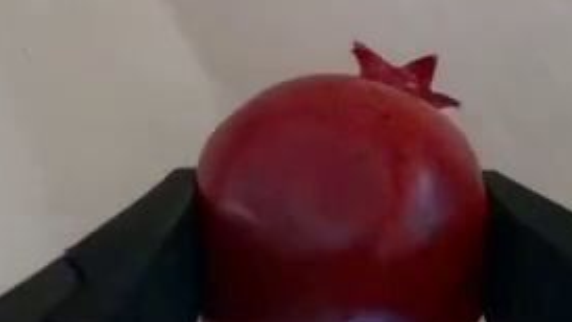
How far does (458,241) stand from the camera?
0.093 m

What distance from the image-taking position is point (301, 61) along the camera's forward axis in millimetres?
164

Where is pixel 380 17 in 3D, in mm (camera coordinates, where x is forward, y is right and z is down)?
(162, 23, -35)

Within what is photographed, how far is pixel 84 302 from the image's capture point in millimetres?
66

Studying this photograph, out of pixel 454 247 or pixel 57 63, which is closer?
pixel 454 247

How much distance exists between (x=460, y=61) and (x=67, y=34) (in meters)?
0.097

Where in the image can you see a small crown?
(403,76)

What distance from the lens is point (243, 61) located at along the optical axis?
165 mm

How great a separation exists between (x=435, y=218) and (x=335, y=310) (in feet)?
0.059

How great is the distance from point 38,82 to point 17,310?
116 mm

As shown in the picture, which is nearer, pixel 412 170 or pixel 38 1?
pixel 412 170

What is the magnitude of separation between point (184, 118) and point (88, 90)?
2.5 centimetres

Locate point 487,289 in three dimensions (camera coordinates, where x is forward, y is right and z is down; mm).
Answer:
(98, 28, 18)

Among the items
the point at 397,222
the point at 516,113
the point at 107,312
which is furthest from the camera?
the point at 516,113

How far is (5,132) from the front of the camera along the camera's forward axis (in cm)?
17.1

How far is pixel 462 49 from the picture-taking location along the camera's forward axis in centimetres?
16.1

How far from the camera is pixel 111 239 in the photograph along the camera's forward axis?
3.14 inches

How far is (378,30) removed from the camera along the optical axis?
0.162 metres
